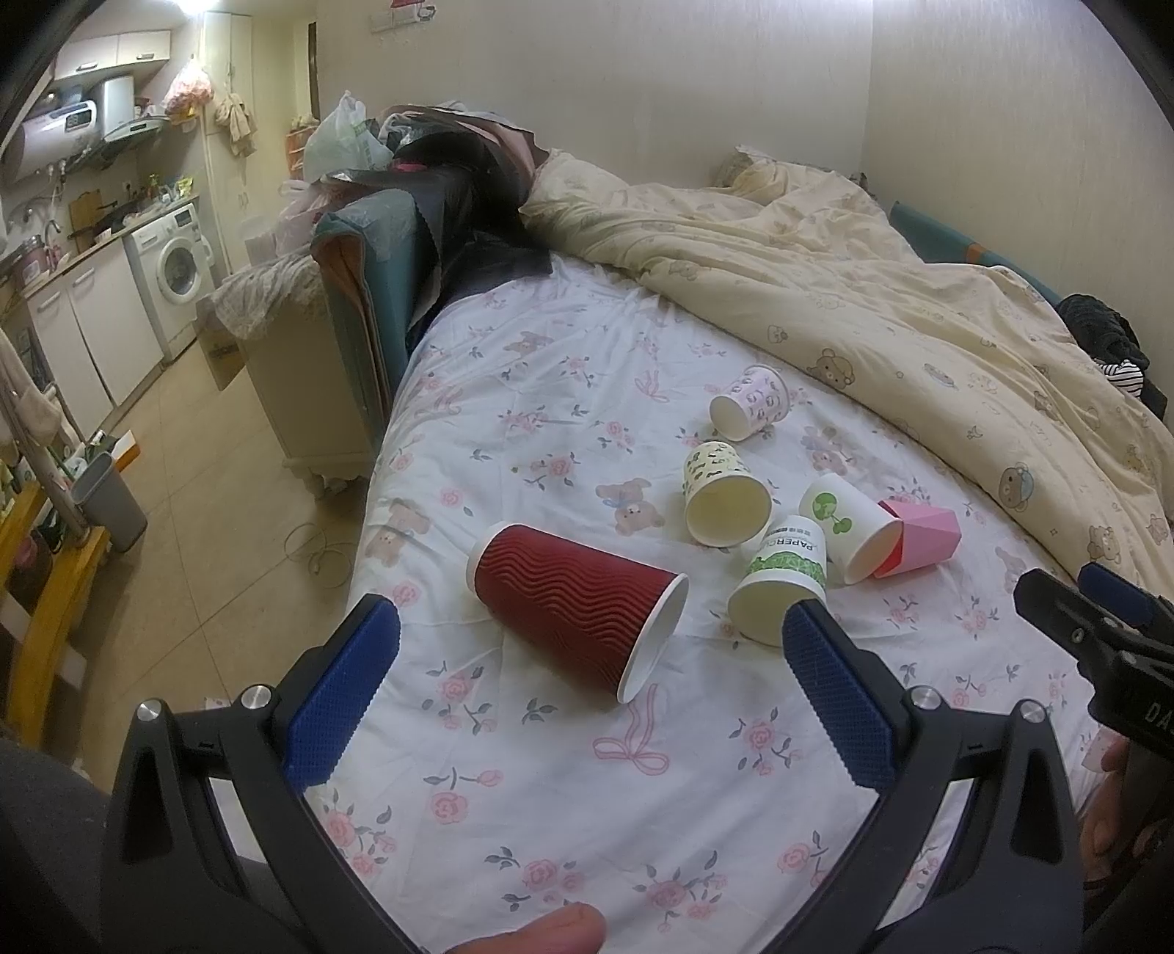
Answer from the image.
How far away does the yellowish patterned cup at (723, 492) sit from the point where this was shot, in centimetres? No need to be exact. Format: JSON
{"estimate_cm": 33}
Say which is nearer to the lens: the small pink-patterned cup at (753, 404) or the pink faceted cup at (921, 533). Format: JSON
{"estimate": "pink faceted cup"}
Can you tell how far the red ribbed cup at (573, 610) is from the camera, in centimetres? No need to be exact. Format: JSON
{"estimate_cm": 24}
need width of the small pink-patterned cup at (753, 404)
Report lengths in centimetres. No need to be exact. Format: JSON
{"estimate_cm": 6}
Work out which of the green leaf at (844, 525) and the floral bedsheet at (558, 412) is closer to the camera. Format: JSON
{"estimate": "green leaf"}
